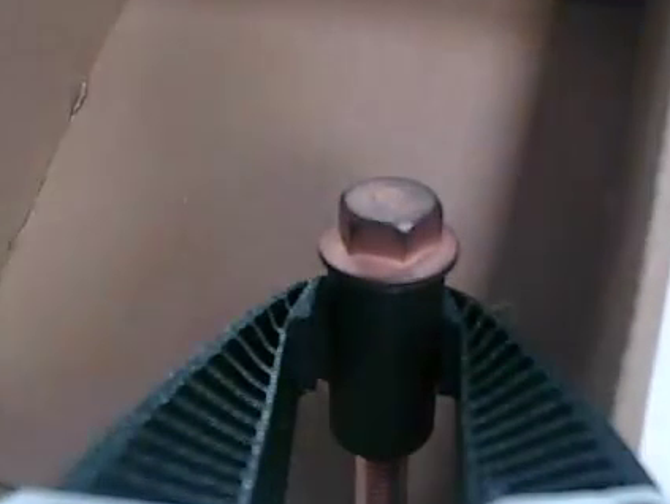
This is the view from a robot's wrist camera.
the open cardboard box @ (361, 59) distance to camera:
203 millimeters
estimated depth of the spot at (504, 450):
92 millimeters
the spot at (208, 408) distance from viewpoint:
103 millimeters
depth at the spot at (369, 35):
205 millimeters
